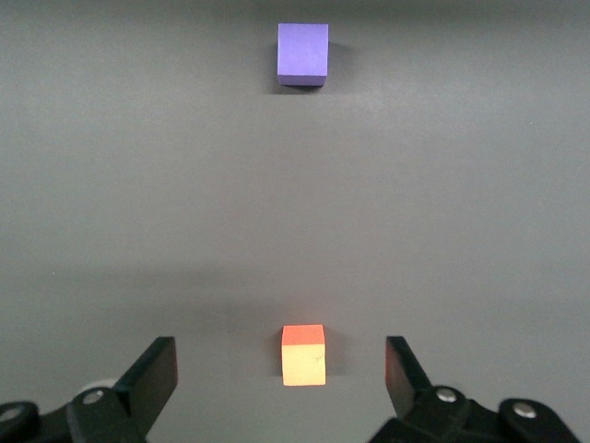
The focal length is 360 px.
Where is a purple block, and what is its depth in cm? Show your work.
Location: (302, 54)
Edges: (277, 54), (327, 54)
Size in the image = 327 - 277 = 50 px
Actual size ≈ 6.2 cm
Distance from the camera = focal length × actual size / size in the image = 360 × 6.2 / 50 = 44.6 cm
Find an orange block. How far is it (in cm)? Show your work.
Location: (302, 356)
Edges: (303, 325), (303, 386)
Size in the image = 386 - 325 = 61 px
Actual size ≈ 8.5 cm
Distance from the camera = focal length × actual size / size in the image = 360 × 8.5 / 61 = 50.2 cm
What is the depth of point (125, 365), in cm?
56.7
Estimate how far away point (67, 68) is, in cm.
49.3
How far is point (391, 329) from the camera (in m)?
0.555
